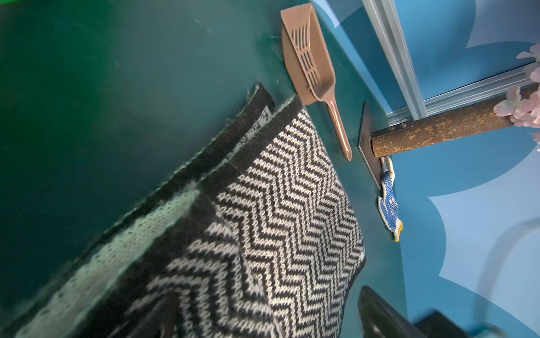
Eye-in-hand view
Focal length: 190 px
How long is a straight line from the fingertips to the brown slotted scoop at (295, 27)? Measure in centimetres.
23.3 centimetres, roughly.
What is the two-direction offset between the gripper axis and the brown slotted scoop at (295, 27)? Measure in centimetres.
It's 3.1 centimetres to the right and 13.1 centimetres up.
